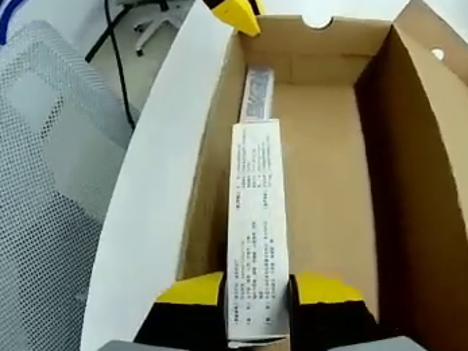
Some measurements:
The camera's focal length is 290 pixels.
* **the carton width (real) (inches):** 1.0
